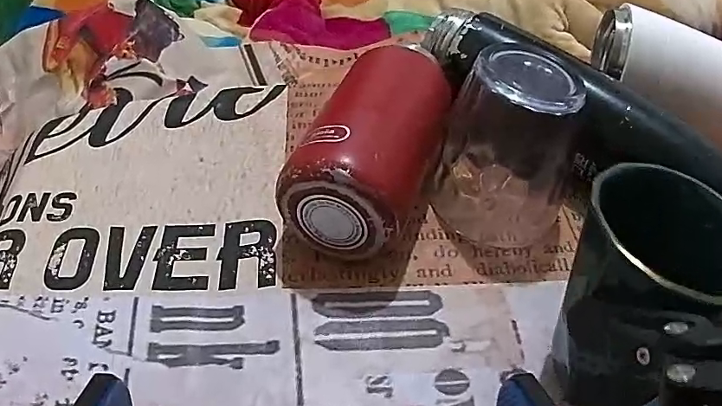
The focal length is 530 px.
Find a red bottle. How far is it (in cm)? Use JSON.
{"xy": [349, 188], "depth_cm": 21.0}
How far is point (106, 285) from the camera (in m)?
0.24
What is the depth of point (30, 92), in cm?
49.3
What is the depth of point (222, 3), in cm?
67.2
